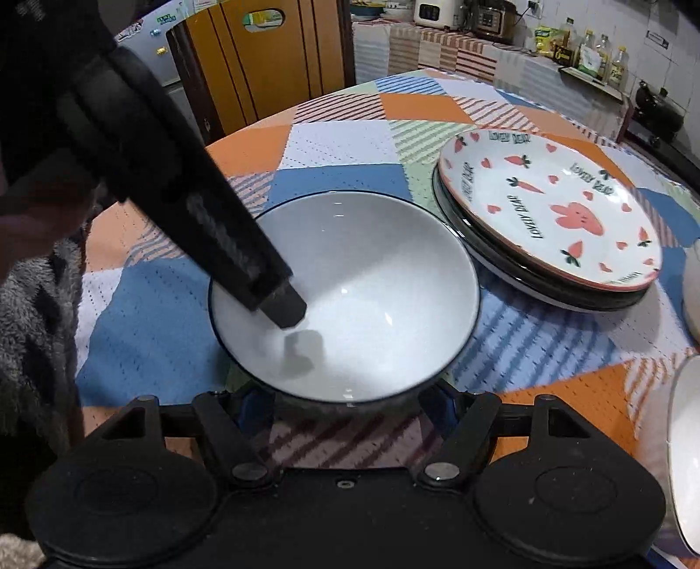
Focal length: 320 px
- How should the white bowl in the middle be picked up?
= Gently grip it by the rim.
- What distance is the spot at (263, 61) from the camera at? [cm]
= 50.8
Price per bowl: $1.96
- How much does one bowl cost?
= $1.96
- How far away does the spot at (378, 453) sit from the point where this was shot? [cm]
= 14.9
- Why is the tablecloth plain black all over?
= It isn't; it's a colourful patchwork.
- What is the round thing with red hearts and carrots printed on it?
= A decorated plate.
